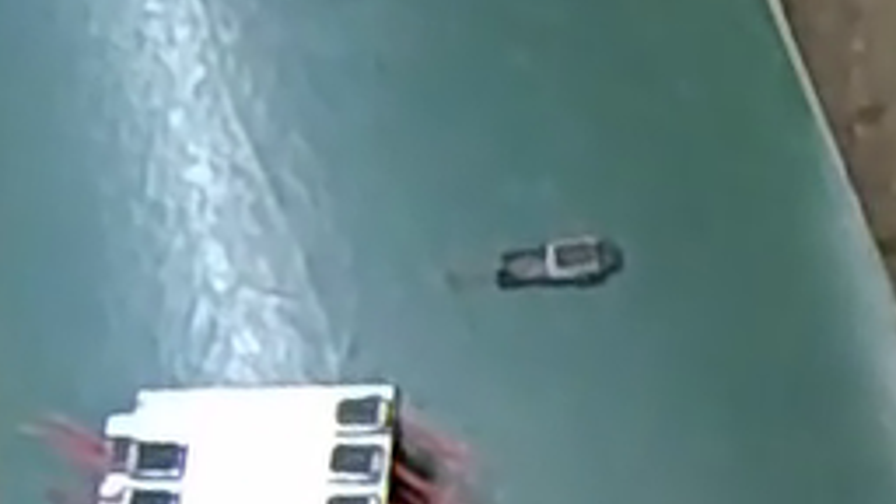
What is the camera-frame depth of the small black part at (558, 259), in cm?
68.8
